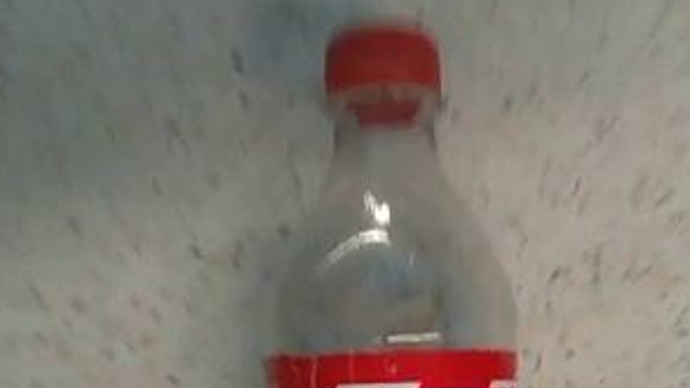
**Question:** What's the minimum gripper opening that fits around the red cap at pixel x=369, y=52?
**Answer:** around 1.6 cm

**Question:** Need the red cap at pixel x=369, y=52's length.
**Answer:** around 2.8 cm

